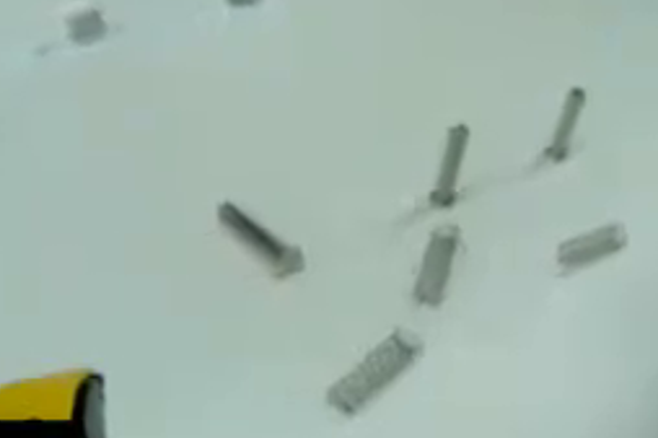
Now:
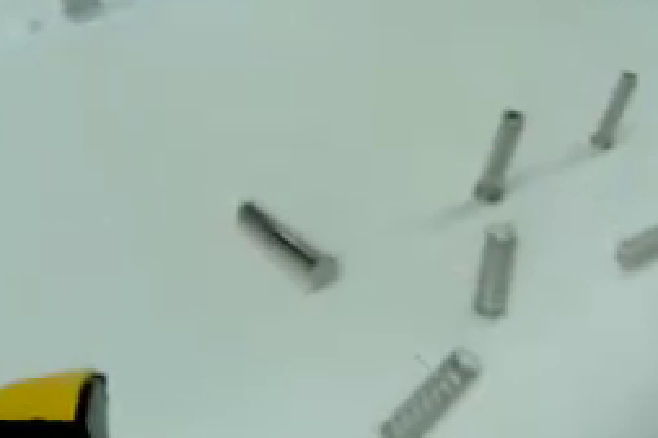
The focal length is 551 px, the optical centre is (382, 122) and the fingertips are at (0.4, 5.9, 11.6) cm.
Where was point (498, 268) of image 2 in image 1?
[441, 262]
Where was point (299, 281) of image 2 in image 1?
[267, 269]
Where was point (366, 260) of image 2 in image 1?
[328, 253]
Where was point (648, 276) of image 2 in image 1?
[588, 274]
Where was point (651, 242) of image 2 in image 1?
[590, 244]
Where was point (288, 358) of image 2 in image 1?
[255, 335]
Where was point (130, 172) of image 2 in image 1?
[126, 178]
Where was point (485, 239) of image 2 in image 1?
[430, 237]
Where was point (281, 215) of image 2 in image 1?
[255, 211]
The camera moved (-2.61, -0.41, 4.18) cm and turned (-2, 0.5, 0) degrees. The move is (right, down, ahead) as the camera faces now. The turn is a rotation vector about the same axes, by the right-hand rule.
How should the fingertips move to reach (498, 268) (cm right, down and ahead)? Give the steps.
Same point in image 1: (441, 262)
Lens distortion: small
Corrected for the turn = (441, 262) rotated by (2, -0.5, 0) degrees = (436, 242)
Shift in x = 436 - 498 = -62 px
Pixels from centre = 436 - 382 = 54 px
Depth = (focal length * move right - pixels from centre * move ahead) / shift = (551 * (-2.61) - 54 * 4.18) / (-62) = (-1438.11 - 225.72) / (-62) = -1663.83 / (-62) = 26.8 cm
Right of the camera ~ 5.9 cm
Down from the camera ~ 7.4 cm
Offset = (right, down, depth) - fingertips = (5.9, 7.4, 26.8) - (0.4, 5.9, 11.6) = (5.5, 1.5, 15.2) cm
Between the fingers? no
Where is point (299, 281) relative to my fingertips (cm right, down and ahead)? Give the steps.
Same point in image 1: (267, 269)
Lens distortion: small
Corrected for the turn = (267, 269) rotated by (2, -0.5, 0) degrees = (263, 249)
Shift in x = 263 - 299 = -36 px
Pixels from centre = 263 - 382 = -119 px
Depth = (focal length * move right - pixels from centre * move ahead) / shift = (551 * (-2.61) - (-119) * 4.18) / (-36) = (-1438.11 - (-497.42)) / (-36) = -940.69 / (-36) = 26.1 cm
Right of the camera ~ -4.1 cm
Down from the camera ~ 7.9 cm
Offset = (right, down, depth) - fingertips = (-4.1, 7.9, 26.1) - (0.4, 5.9, 11.6) = (-4.5, 2.0, 14.5) cm
Between the fingers? no
